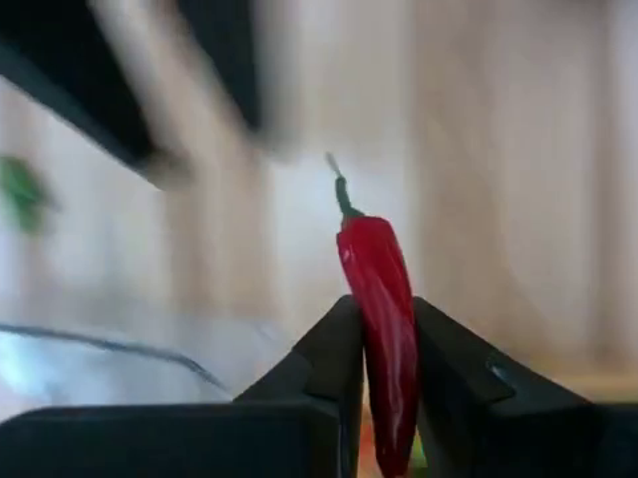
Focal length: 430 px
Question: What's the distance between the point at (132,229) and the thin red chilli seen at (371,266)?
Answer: I get 24.8 centimetres.

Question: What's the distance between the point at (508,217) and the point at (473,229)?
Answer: I get 1.9 centimetres.

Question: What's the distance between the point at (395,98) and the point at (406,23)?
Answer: I get 4.0 centimetres.

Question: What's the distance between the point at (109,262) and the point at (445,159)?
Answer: I get 23.6 centimetres.

